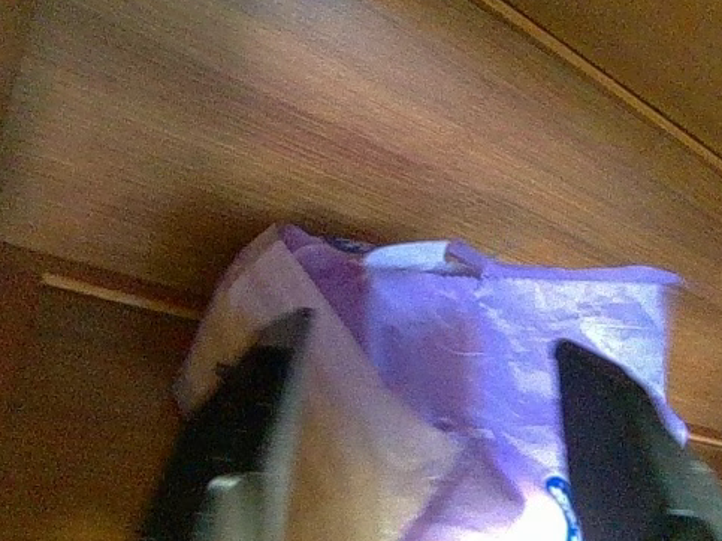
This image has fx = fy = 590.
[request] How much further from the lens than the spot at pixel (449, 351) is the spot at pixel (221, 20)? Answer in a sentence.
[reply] With the spot at pixel (449, 351) set to zero depth, the spot at pixel (221, 20) sits at 4.5 cm.
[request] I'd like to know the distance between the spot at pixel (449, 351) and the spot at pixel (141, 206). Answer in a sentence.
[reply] Measured point to point, the spot at pixel (449, 351) and the spot at pixel (141, 206) are 11.6 cm apart.
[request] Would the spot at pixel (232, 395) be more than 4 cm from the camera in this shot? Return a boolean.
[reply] true
